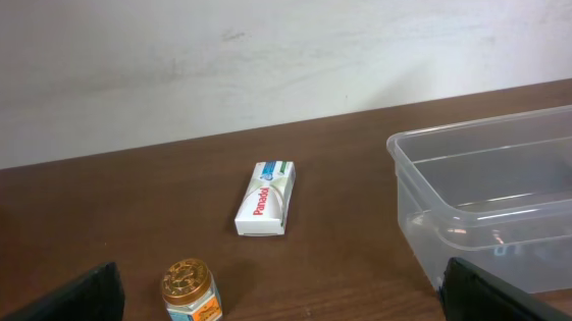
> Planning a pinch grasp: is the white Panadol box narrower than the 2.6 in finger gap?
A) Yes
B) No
A) Yes
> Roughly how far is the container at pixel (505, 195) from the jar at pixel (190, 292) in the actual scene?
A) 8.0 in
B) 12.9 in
B) 12.9 in
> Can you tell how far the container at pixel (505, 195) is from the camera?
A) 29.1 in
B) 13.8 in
B) 13.8 in
